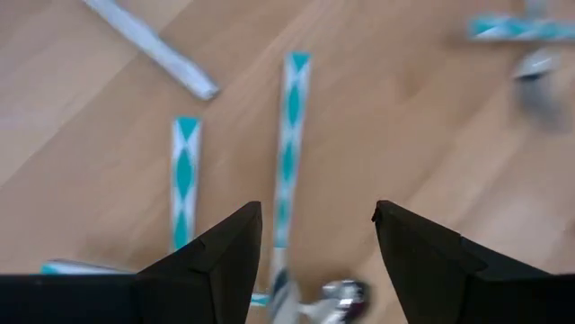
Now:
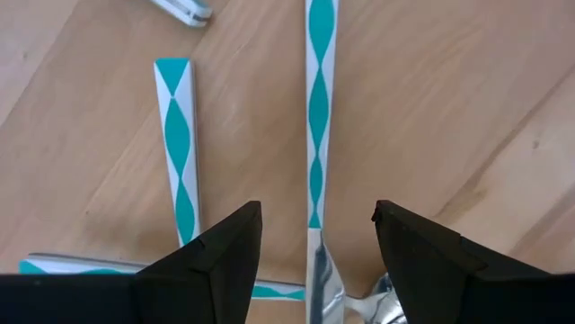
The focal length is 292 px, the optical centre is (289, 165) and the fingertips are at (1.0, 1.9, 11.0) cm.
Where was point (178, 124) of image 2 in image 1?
[185, 165]
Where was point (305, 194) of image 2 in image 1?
[275, 223]
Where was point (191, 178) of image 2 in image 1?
[190, 205]
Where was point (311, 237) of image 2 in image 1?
[278, 255]
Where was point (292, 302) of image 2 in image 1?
[258, 307]
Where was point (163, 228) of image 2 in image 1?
[157, 245]
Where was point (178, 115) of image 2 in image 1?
[186, 160]
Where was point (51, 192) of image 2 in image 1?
[66, 210]
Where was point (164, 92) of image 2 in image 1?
[180, 140]
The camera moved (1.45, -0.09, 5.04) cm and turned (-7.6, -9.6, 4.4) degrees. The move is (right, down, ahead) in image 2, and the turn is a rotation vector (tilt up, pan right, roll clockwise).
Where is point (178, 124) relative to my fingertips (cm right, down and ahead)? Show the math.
Same point in image 1: (185, 165)
Lens distortion: small
Without the rotation = (185, 165) rotated by (7.6, 9.6, -4.4) degrees = (236, 133)
Shift in x = 236 - 178 = 58 px
Pixels from centre = 236 - 289 = -53 px
Depth = (focal length · move right - pixels from centre · move ahead) / shift = (292 · 1.45 - (-53) · 5.04) / 58 = (423.4 - (-267.12)) / 58 = 690.52 / 58 = 11.9 cm
Right of the camera = (x - centre x) · depth / focal length = (178 - 289) · 11.9 / 292 = -4.5 cm
Down from the camera = (y - centre y) · depth / focal length = (124 - 165) · 11.9 / 292 = -1.7 cm
From the fingertips = (right, down, depth) - fingertips = (-4.5, -1.7, 11.9) - (1.0, 1.9, 11.0) = (-5.5, -3.6, 0.9) cm
If I closed now, would that point be between the fingertips? no
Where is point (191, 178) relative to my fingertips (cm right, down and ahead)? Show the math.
Same point in image 1: (190, 205)
Lens distortion: small
Without the rotation = (190, 205) rotated by (7.6, 9.6, -4.4) degrees = (245, 170)
Shift in x = 245 - 191 = 54 px
Pixels from centre = 245 - 289 = -44 px
Depth = (focal length · move right - pixels from centre · move ahead) / shift = (292 · 1.45 - (-44) · 5.04) / 54 = (423.4 - (-221.76)) / 54 = 645.16 / 54 = 11.9 cm
Right of the camera = (x - centre x) · depth / focal length = (191 - 289) · 11.9 / 292 = -4.0 cm
Down from the camera = (y - centre y) · depth / focal length = (178 - 165) · 11.9 / 292 = 0.5 cm
From the fingertips = (right, down, depth) - fingertips = (-4.0, 0.5, 11.9) - (1.0, 1.9, 11.0) = (-5.0, -1.4, 0.9) cm
If I closed now, would that point be between the fingertips? no
